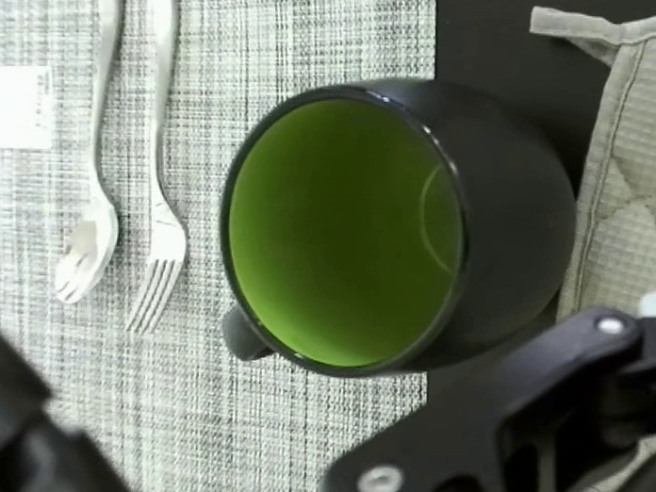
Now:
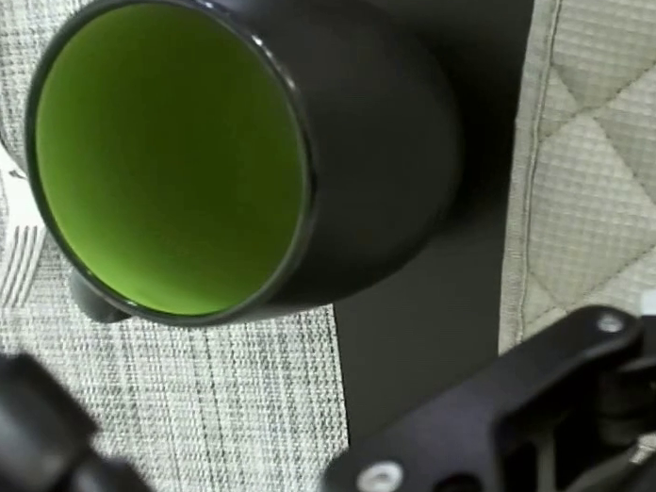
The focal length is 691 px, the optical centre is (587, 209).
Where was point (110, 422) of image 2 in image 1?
[206, 449]
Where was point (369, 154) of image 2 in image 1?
[508, 239]
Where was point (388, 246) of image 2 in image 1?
[507, 321]
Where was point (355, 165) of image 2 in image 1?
[497, 249]
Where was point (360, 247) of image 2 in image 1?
[488, 320]
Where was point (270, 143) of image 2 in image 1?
[398, 212]
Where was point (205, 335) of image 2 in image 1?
[306, 377]
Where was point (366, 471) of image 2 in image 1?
on the gripper
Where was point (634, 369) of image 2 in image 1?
on the gripper
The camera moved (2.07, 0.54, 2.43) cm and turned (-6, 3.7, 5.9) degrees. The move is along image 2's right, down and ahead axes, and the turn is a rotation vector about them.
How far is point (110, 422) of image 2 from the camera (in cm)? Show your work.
Match in image 1: (206, 449)
Lens distortion: small
Corrected for the turn = (206, 449) rotated by (6, -3.7, -5.9) degrees = (183, 418)
Parallax in x = 183 − 110 = 73 px
Pixels from centre = 183 − 587 = -404 px
Depth = (focal length × move right − pixels from centre × move ahead) / parallax = (691 × 2.07 − (-404) × 2.43) / 73 = (1430.37 − (-981.72)) / 73 = 2412.09 / 73 = 33.0 cm
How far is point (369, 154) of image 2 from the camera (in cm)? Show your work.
Match in image 1: (508, 239)
Lens distortion: small
Corrected for the turn = (508, 239) rotated by (6, -3.7, -5.9) degrees = (462, 177)
Parallax in x = 462 − 369 = 93 px
Pixels from centre = 462 − 587 = -125 px
Depth = (focal length × move right − pixels from centre × move ahead) / parallax = (691 × 2.07 − (-125) × 2.43) / 93 = (1430.37 − (-303.75)) / 93 = 1734.12 / 93 = 18.6 cm
